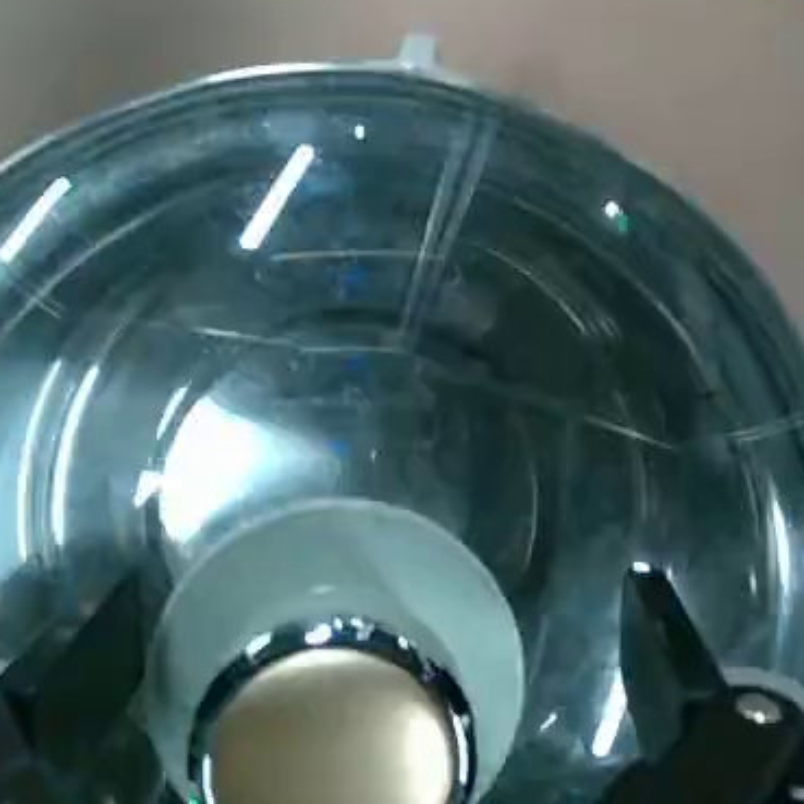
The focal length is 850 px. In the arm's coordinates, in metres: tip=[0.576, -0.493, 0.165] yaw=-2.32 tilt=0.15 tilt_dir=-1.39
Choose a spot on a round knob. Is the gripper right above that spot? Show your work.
Round knob: at (332, 735)
Spot straight below the gripper: (386, 586)
Offset right in the image ≈ -0.008 m
Offset up in the image ≈ -0.012 m
Image right, in the arm's axes = (cos(yaw), sin(yaw)) = (cos(-2.32), sin(-2.32)) = (-0.681, -0.732)
Image up, in the arm's axes = (-sin(yaw), cos(yaw)) = (0.732, -0.681)
Move = offset right × image right + offset up × image up = -0.008 × (-0.681, -0.732) + (-0.012) × (0.732, -0.681) = (-0.003, 0.014) m
Goal = tip + move = (0.576, -0.493) + (-0.003, 0.014) = (0.573, -0.479) m
Distance to move = √((-0.003)² + 0.014²) = 0.014 m
Lined up (within 0.02 m)? 0.014 < 0.02, so yes
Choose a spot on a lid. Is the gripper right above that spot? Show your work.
Lid: at (260, 290)
Spot straight below the gripper: (386, 586)
Offset right in the image ≈ -0.030 m
Offset up in the image ≈ 0.056 m
Image right, in the arm's axes = (cos(yaw), sin(yaw)) = (cos(-2.32), sin(-2.32)) = (-0.681, -0.732)
Image up, in the arm's axes = (-sin(yaw), cos(yaw)) = (0.732, -0.681)
Move = offset right × image right + offset up × image up = -0.030 × (-0.681, -0.732) + 0.056 × (0.732, -0.681) = (0.061, -0.016) m
Goal = tip + move = (0.576, -0.493) + (0.061, -0.016) = (0.637, -0.509) m
Distance to move = √(0.061² + (-0.016)²) = 0.063 m
Lined up (within 0.02 m)? 0.063 ≥ 0.02, so no
